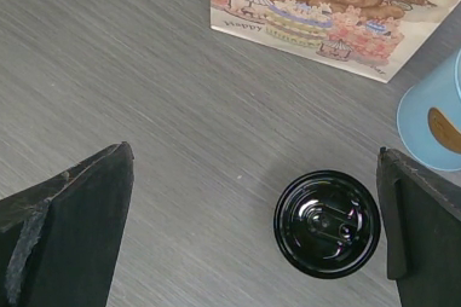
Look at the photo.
Q1. The cup right or left of gripper?
A1. right

Q2. The cup doesn't move. Which direction in the frame, up or down, does the black round lid have to travel to reach it?
A2. up

Q3. Answer right or left: where is the black round lid relative to the cup in the photo?
A3. left

